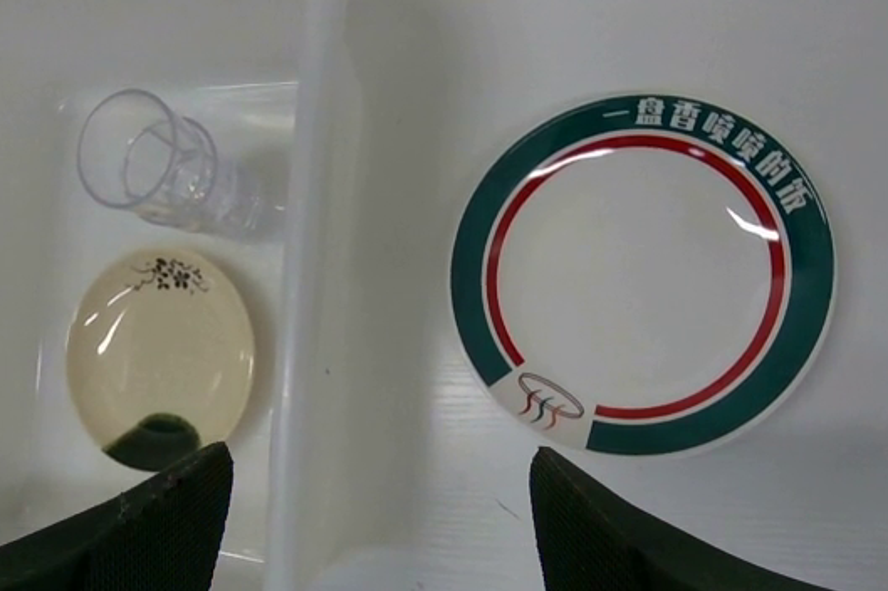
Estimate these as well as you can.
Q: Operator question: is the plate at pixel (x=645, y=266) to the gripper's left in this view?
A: No.
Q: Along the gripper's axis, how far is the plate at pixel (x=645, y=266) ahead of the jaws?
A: Approx. 20.2 cm.
